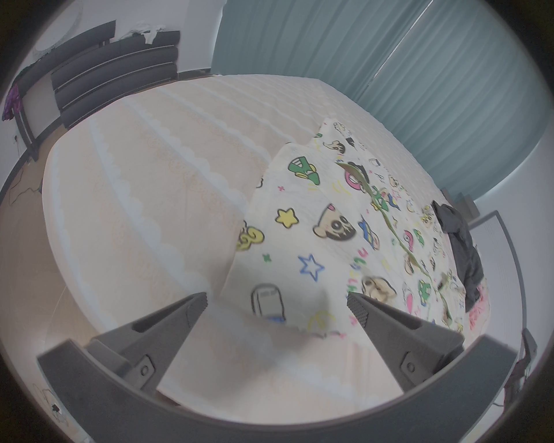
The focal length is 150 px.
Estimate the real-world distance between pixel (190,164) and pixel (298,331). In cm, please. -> 18.5 cm.
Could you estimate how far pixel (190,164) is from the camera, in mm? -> 140 mm.
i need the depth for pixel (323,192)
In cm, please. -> 17.7 cm.
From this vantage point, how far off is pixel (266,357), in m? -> 0.088 m.
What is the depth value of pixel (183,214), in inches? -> 4.5 in.
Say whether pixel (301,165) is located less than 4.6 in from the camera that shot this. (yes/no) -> No.
